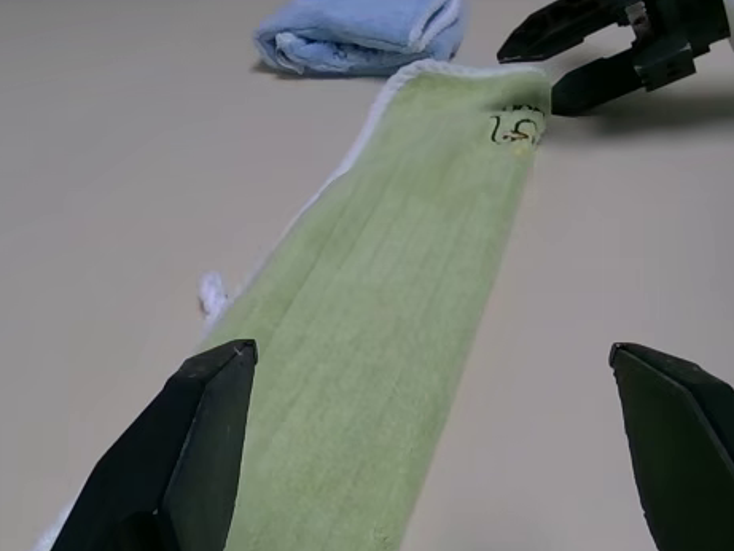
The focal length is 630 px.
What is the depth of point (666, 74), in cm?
36.6
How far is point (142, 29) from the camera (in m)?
0.679
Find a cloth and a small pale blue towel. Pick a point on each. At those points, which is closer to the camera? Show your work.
Cloth: pixel (362, 309), depth: about 30.0 cm
Small pale blue towel: pixel (359, 27), depth: about 48.9 cm
Depths: 30.0 < 48.9
Answer: cloth
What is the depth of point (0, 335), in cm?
31.5
